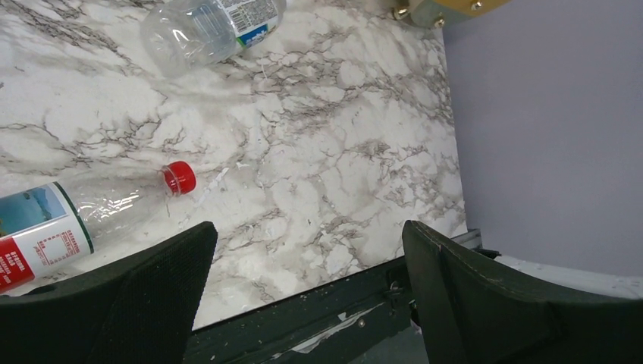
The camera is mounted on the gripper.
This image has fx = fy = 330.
To line up with the bottle at pixel <72, 215>, the gripper must shift left.
The along-axis distance from the fingertips to the red cap works out to 12.9 cm.
The forward offset of the bottle at pixel <72, 215> from the gripper's fingertips along the gripper's pointing direction is 5.5 cm.
To be in line with the red cap, the fingertips should slide 13.0 cm to the left.
